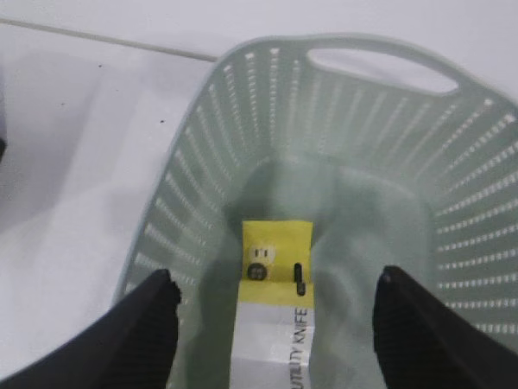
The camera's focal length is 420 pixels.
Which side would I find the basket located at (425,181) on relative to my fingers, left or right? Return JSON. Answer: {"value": "right"}
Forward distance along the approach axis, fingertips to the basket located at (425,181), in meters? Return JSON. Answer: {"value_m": 0.126}
